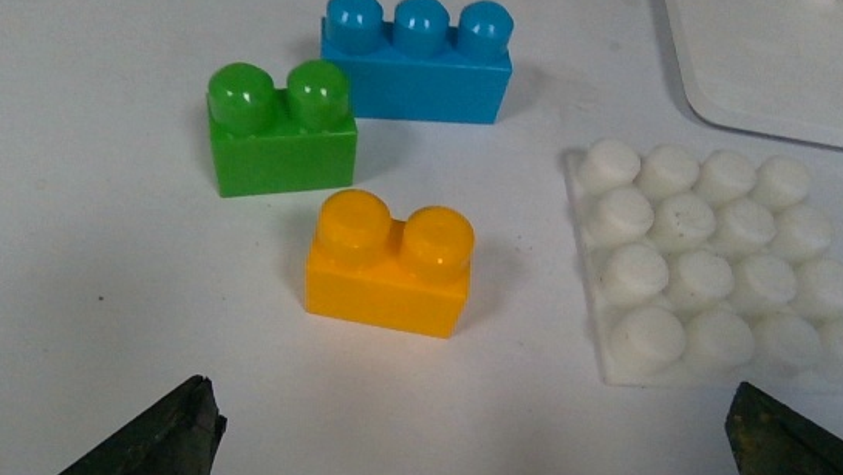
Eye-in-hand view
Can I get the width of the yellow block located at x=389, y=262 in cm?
6.1 centimetres

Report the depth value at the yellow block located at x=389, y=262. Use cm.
23.6 centimetres

